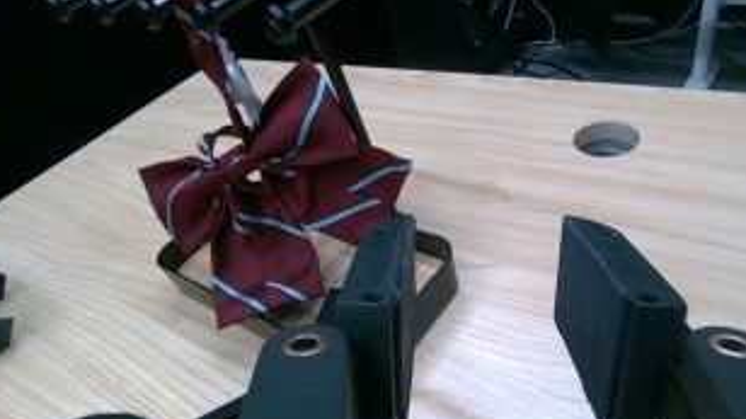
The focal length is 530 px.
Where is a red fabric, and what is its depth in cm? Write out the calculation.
Position in the image: (330, 182)
Edge pixels: (221, 326), (306, 61)
Span in the image = √((306 − 221)² + (326 − 61)²) = 278 px
Real span ≈ 15.3 cm
Distance = focal length × real span / span in the image = 530 × 15.3 / 278 = 29.2 cm
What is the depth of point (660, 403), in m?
0.077
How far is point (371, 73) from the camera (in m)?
0.579
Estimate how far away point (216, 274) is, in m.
0.303
